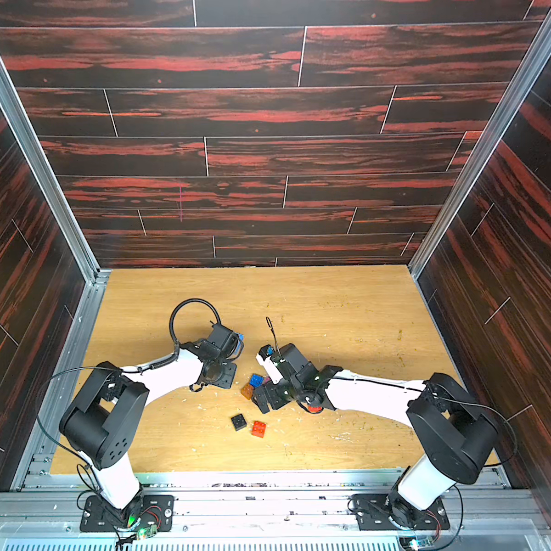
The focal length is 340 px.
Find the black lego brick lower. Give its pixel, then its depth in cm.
(238, 421), 86.8 cm
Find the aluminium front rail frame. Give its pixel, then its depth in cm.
(216, 509), 76.9 cm
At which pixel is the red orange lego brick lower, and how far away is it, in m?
(258, 429), 0.857 m
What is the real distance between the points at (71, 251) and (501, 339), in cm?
128.4
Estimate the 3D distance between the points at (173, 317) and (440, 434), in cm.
58.3
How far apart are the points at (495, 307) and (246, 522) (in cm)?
80.9
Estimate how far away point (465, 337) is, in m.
0.987
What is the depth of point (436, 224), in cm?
106.9
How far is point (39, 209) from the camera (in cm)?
95.8
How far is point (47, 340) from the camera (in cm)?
99.5
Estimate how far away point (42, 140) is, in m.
0.873
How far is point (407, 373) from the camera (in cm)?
97.9
